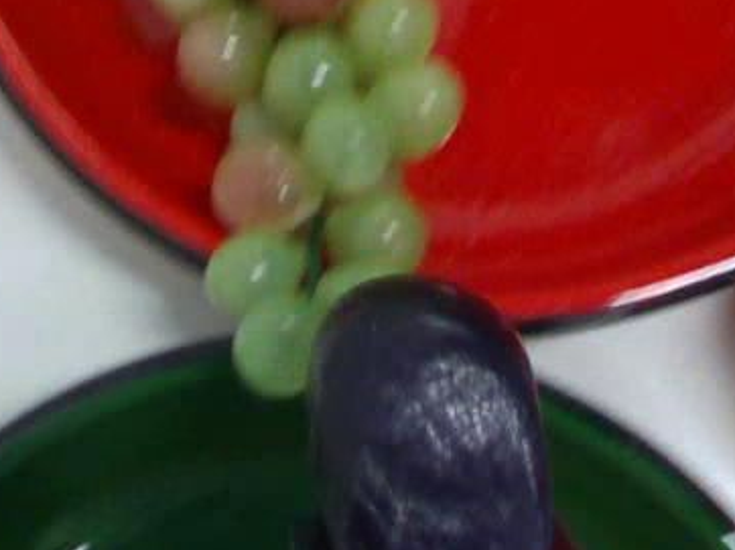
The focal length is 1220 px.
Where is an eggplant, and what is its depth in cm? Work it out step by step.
Location: (425, 413)
Endpoints: (330, 541), (550, 516)
Size in the image = √((550 - 330)² + (541 - 516)²) = 221 px
True size ≈ 3.0 cm
Distance from the camera = focal length × true size / size in the image = 1220 × 3.0 / 221 = 16.6 cm
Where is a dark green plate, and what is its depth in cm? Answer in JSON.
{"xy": [128, 510], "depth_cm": 26.6}
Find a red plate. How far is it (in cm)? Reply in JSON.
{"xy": [669, 128], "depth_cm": 26.6}
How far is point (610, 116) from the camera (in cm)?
26.8
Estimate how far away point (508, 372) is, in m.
0.17
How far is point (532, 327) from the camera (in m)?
0.24
